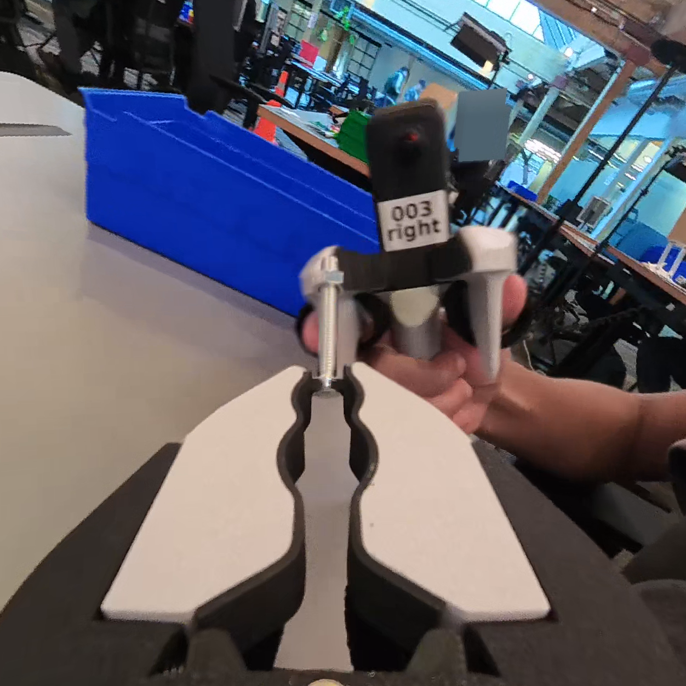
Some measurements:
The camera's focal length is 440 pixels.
### Determine whether the silver threaded bolt at (x=329, y=327) or the blue plastic bin at (x=204, y=194) is closer to the camera.
The silver threaded bolt

### dist the silver threaded bolt at (x=329, y=327) to point (x=226, y=299)? Spell it out.
Two hundred ninety millimetres

### How far is point (x=377, y=520) from me, looking through this camera? Spell it out.
Seventy-three millimetres

### Point (x=103, y=474) vs point (x=0, y=184): is the first one nearer the camera?
Yes

### Give the 3D distance separating the blue plastic bin at (x=204, y=194) and point (x=108, y=24). Spell it out.
Three thousand six hundred five millimetres

### Find the depth of point (x=108, y=24). Spell it out.
Three thousand one hundred twenty-five millimetres

### Checking: how far is point (x=521, y=291) from my camera right now? Spell it out.
Two hundred millimetres

### Determine whether point (x=317, y=451) is positioned at a distance of less than 600 millimetres from the camera.
Yes

